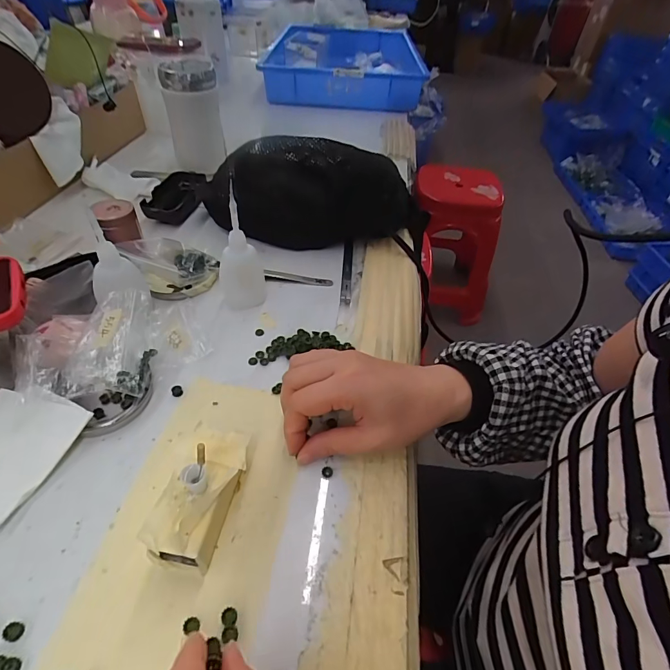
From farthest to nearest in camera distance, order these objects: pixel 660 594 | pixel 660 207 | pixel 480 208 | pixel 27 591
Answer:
pixel 660 207
pixel 480 208
pixel 27 591
pixel 660 594

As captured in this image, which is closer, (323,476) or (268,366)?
(323,476)

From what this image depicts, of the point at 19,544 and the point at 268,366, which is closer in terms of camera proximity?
the point at 19,544

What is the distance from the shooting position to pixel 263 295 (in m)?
0.432

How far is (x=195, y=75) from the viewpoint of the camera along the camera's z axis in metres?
0.542

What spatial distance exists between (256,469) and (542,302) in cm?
176.2

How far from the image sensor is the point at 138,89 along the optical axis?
2.376 ft

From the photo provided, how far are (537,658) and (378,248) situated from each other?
1.324 ft

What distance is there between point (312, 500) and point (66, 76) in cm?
67.6

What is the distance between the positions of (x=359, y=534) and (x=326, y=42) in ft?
4.600

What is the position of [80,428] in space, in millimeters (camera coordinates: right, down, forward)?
(-192, 70, 298)

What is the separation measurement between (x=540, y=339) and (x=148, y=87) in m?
1.670

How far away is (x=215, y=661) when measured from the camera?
18.8cm

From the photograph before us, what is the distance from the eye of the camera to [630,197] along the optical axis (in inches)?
89.80

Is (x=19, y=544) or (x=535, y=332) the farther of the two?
(x=535, y=332)

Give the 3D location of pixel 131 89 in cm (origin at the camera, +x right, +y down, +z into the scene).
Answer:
(-34.1, -41.2, 66.5)

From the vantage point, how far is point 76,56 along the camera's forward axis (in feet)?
1.797

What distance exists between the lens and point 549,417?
0.337 m

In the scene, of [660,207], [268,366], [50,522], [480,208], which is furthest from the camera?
[660,207]

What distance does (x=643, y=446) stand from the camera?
206 millimetres

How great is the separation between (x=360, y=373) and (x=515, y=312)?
167.1cm

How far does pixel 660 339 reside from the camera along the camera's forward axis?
0.217 m

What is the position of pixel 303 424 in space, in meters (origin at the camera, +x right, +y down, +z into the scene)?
(-0.023, 0.064, 0.280)
